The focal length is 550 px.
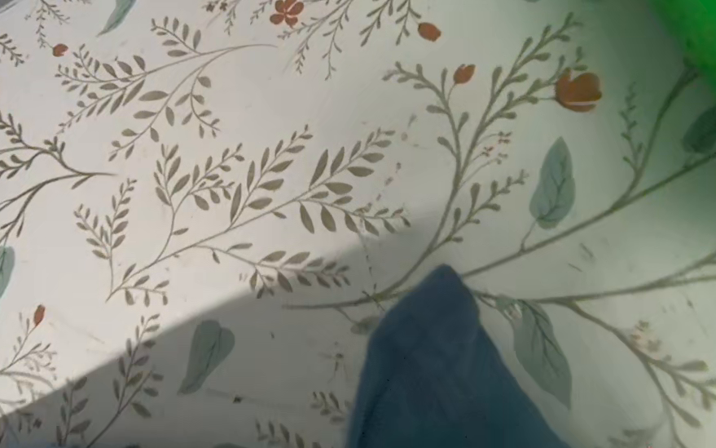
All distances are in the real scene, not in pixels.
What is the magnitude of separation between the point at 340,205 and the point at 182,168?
0.077 meters

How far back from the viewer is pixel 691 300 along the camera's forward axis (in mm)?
178

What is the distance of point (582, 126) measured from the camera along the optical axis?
199mm

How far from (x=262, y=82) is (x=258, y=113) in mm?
13

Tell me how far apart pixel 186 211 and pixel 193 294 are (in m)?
0.034

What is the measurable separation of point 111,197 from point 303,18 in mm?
116

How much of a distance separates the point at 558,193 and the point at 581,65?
46 mm

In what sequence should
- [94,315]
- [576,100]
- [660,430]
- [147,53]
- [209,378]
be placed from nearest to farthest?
[660,430]
[576,100]
[209,378]
[94,315]
[147,53]

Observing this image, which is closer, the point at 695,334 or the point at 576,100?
the point at 695,334

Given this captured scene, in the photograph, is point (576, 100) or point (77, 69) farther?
point (77, 69)

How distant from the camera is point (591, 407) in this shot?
18.0cm

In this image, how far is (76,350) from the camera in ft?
0.792

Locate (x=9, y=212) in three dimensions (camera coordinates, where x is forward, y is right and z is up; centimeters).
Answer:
(26.7, -17.0, 0.5)

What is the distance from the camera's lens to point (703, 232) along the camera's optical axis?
0.181 meters

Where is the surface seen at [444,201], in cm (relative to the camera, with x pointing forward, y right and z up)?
(20.8, 3.2, 0.8)

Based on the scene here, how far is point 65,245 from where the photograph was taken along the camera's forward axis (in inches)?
10.01

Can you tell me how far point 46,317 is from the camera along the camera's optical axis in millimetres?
249

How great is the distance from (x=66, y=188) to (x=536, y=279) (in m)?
0.214

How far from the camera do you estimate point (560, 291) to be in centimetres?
19.0

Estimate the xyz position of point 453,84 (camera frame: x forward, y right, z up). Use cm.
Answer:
(21.6, 3.7, 5.1)

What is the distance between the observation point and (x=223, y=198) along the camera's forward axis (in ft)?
0.772

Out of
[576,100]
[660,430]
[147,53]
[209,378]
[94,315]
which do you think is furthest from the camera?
[147,53]

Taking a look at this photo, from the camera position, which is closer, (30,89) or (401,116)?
(401,116)
